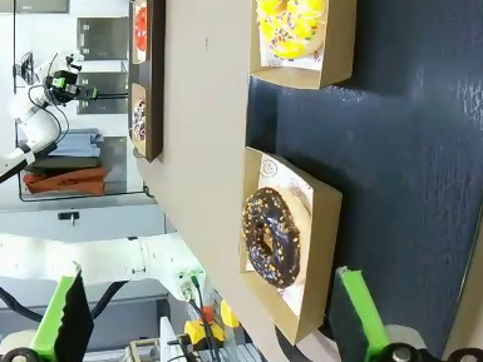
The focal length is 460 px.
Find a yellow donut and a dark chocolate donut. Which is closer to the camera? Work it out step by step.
Yellow donut: at (290, 0), depth ≈ 33.4 cm
Dark chocolate donut: at (272, 233), depth ≈ 38.4 cm
Compare the depths: 33.4 < 38.4
Answer: yellow donut
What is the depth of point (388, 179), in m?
0.292
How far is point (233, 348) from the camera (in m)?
0.979
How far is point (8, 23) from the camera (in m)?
3.947
